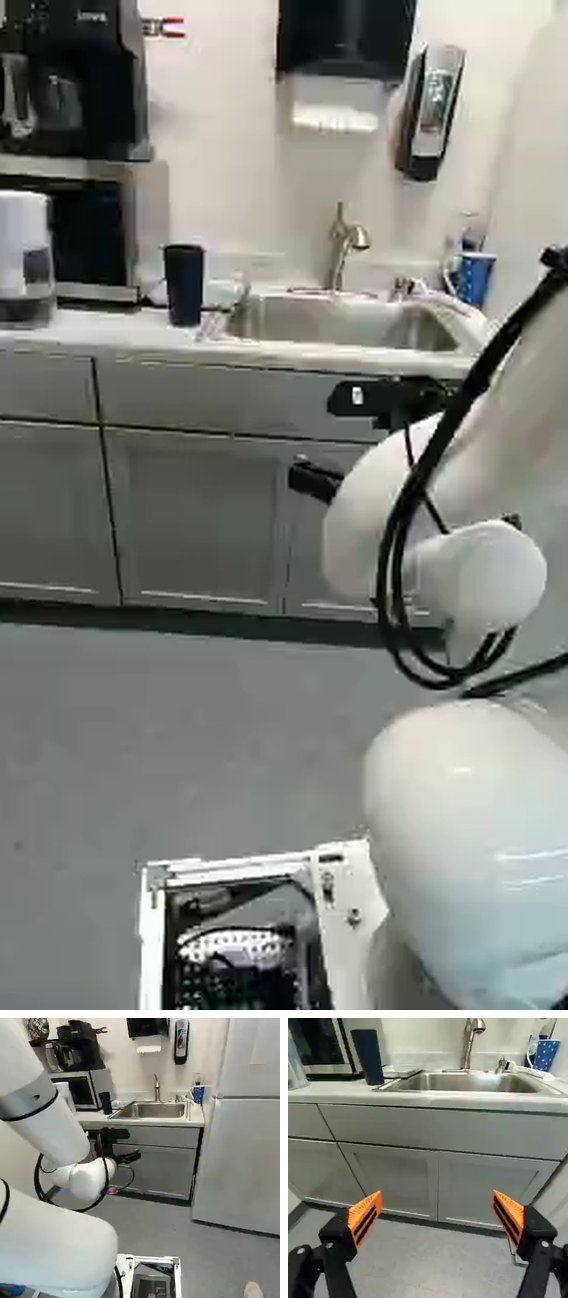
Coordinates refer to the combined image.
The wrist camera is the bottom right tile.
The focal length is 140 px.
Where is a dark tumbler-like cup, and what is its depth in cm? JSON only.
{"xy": [367, 1057], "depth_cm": 49.9}
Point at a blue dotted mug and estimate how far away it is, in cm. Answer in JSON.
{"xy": [545, 1056], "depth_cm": 64.3}
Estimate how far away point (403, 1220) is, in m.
1.051
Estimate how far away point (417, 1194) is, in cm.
76.4
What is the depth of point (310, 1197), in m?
0.998
